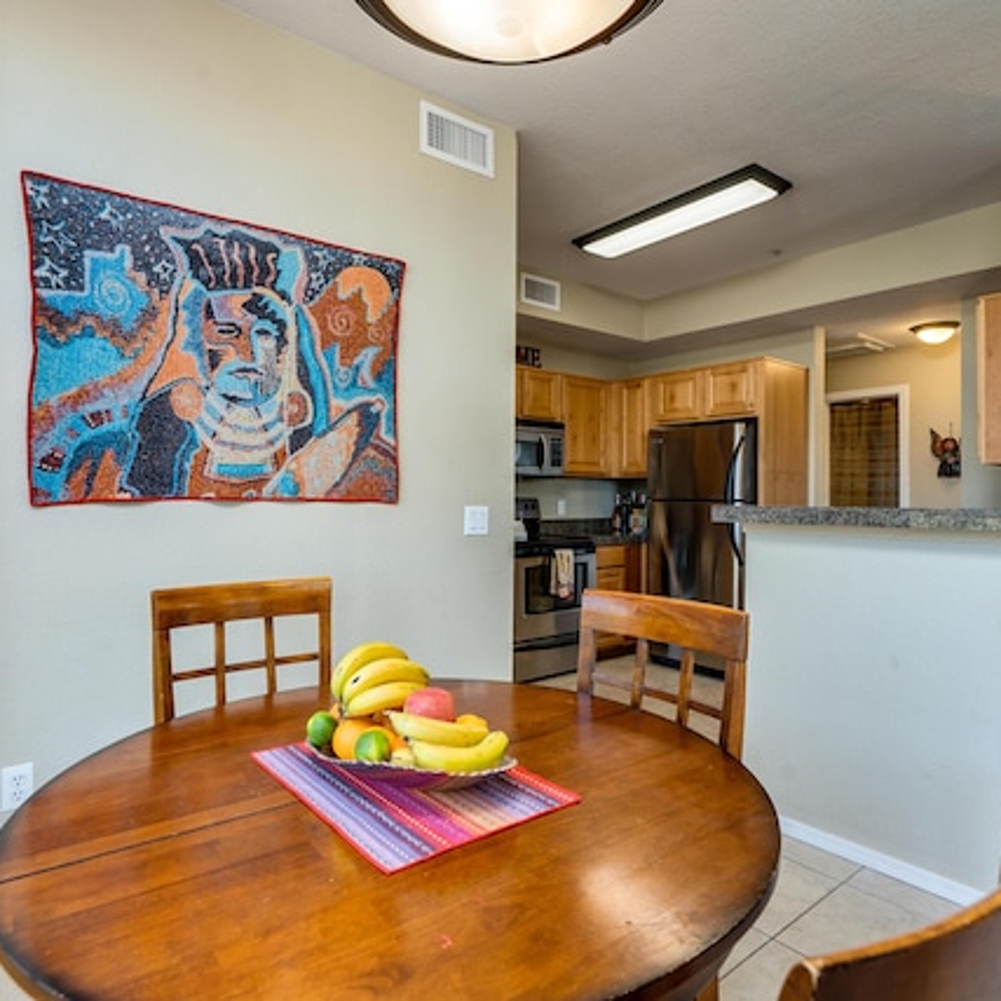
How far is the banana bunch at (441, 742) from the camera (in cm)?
103.1
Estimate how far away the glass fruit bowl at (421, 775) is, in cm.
102.3
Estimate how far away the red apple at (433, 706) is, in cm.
110.7
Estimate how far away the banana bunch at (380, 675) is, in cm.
117.4
